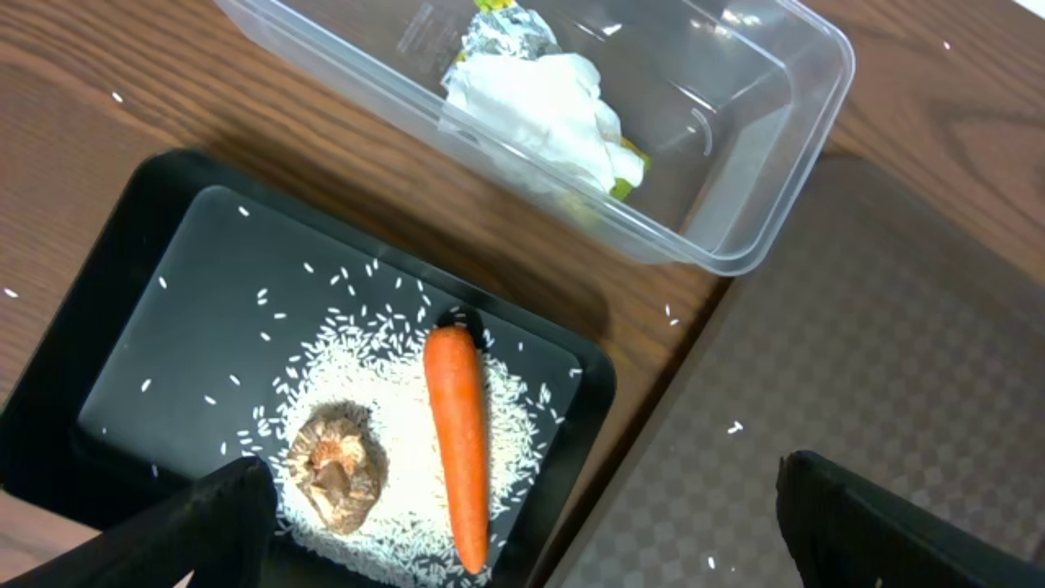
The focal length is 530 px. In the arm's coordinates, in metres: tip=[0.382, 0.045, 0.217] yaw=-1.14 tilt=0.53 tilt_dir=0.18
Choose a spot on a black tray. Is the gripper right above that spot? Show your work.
Black tray: pixel (133, 325)
Where the gripper would land: (471, 375)
Error right in the picture ≈ -0.189 m
Error up in the picture ≈ 0.025 m
Picture right, in the arm's axes = (cos(yaw), sin(yaw)) = (cos(-1.14), sin(-1.14)) = (0.418, -0.909)
Picture up, in the arm's axes = (-sin(yaw), cos(yaw)) = (0.909, 0.418)
Move = error right × picture right + error up × picture up = -0.189 × (0.418, -0.909) + 0.025 × (0.909, 0.418) = (-0.056, 0.182) m
Target = tip + move = (0.382, 0.045) + (-0.056, 0.182) = (0.326, 0.227) m
Distance to move = √((-0.056)² + 0.182²) = 0.190 m
Lined up (within 0.02 m)? 0.190 ≥ 0.02, so no
